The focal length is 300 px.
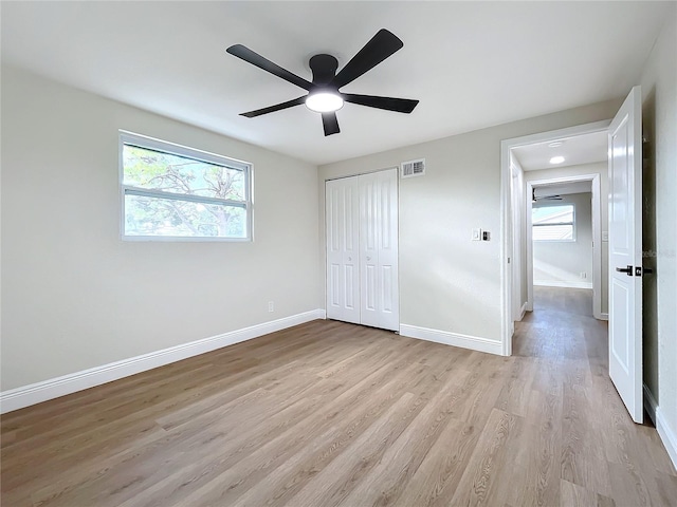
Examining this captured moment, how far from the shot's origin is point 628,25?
1.72m

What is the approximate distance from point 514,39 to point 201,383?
11.0 ft

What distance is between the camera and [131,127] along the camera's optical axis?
2715 mm

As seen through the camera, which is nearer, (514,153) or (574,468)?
(574,468)

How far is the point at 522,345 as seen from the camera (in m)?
3.40

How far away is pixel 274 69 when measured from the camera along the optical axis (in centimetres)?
172

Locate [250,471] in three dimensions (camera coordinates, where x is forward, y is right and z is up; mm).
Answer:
(1534, -448, -1108)

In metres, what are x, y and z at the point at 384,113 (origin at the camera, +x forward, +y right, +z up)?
(2.83, 0.43, 1.31)

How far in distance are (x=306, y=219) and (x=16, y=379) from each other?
3328 millimetres

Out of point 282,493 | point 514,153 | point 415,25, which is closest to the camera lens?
point 282,493

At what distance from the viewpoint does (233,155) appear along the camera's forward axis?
140 inches

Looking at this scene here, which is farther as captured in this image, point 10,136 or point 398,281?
point 398,281

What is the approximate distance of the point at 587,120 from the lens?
270 centimetres

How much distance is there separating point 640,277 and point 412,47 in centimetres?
203

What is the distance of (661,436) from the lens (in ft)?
5.64

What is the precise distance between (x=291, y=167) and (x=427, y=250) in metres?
2.22

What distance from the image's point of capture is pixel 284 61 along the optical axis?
2.07 meters

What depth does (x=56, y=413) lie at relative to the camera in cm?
210

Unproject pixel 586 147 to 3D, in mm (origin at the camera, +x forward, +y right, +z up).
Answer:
(3762, 3084, 1322)

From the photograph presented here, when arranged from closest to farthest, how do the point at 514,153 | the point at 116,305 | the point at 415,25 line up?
the point at 415,25 < the point at 116,305 < the point at 514,153

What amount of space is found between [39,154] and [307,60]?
2098 mm

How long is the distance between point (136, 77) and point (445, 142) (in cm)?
301

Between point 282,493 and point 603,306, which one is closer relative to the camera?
point 282,493
